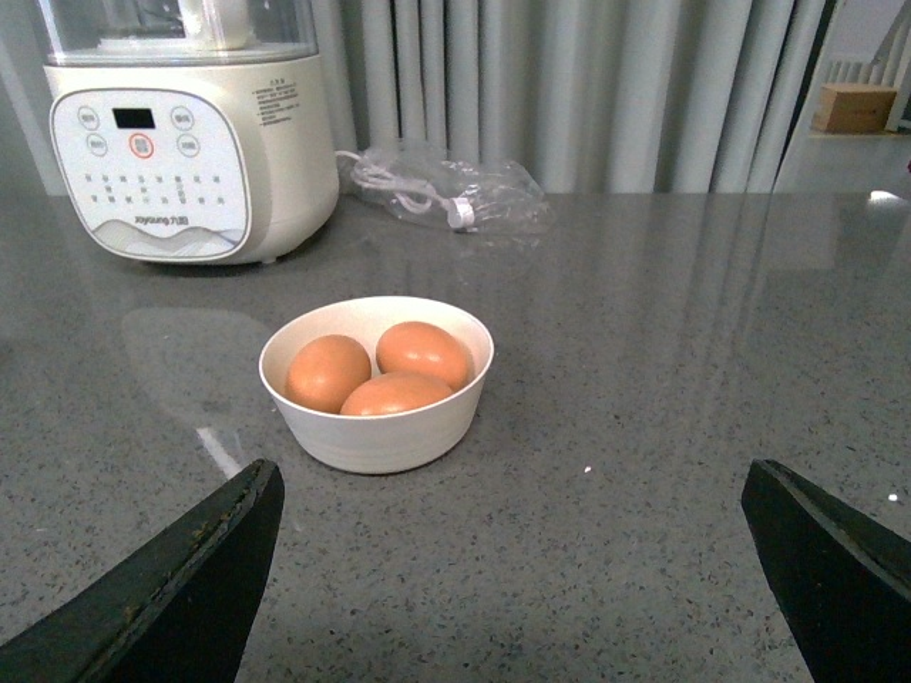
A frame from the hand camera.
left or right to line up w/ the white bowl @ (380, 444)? Left.
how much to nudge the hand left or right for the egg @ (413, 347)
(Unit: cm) Left by 3.2 centimeters.
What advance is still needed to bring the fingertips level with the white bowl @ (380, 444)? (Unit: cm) Approximately 12.2 centimeters.
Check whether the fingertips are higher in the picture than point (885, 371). No.
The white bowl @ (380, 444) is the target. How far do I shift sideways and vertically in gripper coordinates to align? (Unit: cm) Left by 4.2 centimeters, then down by 9.4 centimeters.
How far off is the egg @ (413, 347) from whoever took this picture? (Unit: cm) Approximately 30.0 centimeters.
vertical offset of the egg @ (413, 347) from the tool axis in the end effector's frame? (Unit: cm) Down by 8.0 centimeters.
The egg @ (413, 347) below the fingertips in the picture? No.
